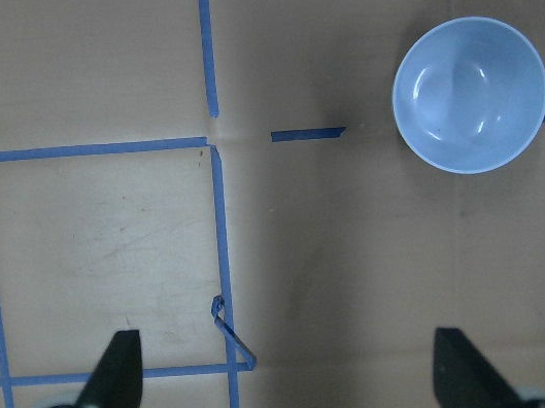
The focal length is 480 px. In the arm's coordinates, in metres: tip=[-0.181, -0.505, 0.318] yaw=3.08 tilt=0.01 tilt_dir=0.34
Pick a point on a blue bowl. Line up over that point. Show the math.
Blue bowl: pixel (471, 82)
Where the gripper would land: (267, 185)
Gap right in the image ≈ 0.196 m
Gap up in the image ≈ 0.100 m
Image right, in the arm's axes = (cos(yaw), sin(yaw)) = (cos(3.08), sin(3.08)) = (-0.998, 0.062)
Image up, in the arm's axes = (-sin(yaw), cos(yaw)) = (-0.062, -0.998)
Move = gap right × image right + gap up × image up = 0.196 × (-0.998, 0.062) + 0.100 × (-0.062, -0.998) = (-0.202, -0.088) m
New position = tip + move = (-0.181, -0.505) + (-0.202, -0.088) = (-0.383, -0.593) m
Distance to move = √((-0.202)² + (-0.088)²) = 0.220 m
Lined up before moving (within 0.02 m)? 0.220 ≥ 0.02, so no
